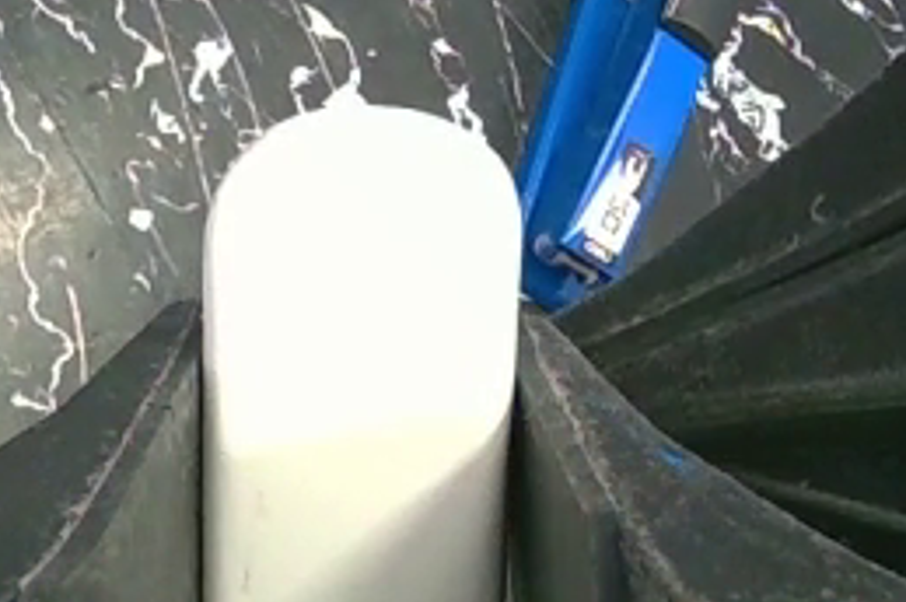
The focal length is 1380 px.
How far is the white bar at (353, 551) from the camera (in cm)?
12.2
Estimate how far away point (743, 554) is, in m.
0.082
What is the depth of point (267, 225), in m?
0.117
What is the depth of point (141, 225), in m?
0.380
